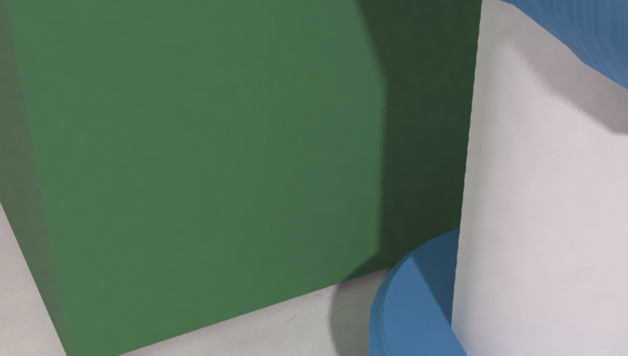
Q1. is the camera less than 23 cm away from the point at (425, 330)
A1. No.

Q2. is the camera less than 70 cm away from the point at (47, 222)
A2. Yes.

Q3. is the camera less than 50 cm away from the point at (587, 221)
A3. Yes.

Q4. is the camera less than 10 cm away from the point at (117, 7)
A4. No.

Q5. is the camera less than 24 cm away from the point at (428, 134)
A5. No.

